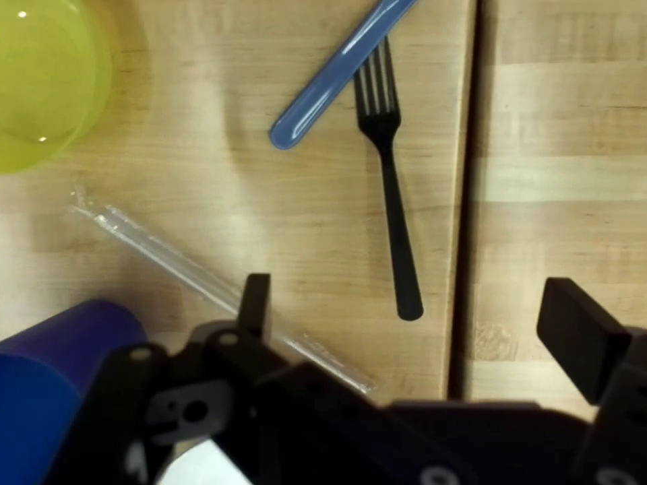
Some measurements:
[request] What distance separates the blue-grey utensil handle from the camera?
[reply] Approximately 28.4 cm.
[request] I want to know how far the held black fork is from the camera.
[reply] Not in this picture.
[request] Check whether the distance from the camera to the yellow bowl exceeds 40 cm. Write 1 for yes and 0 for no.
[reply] 0
